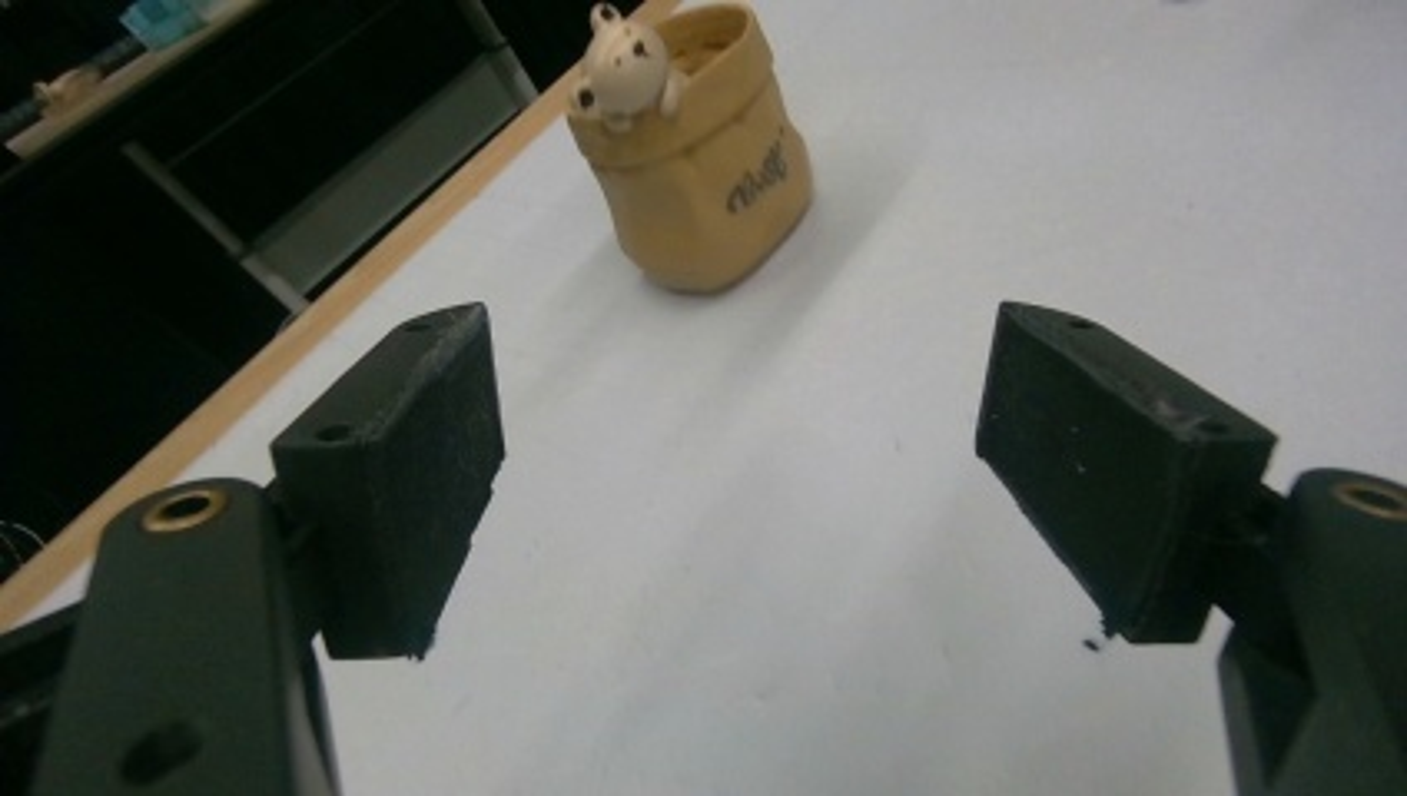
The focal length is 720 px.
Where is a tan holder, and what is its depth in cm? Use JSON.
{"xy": [698, 140], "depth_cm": 24.6}
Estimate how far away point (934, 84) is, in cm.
32.4
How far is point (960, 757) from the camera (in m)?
0.153
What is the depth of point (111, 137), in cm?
84.6
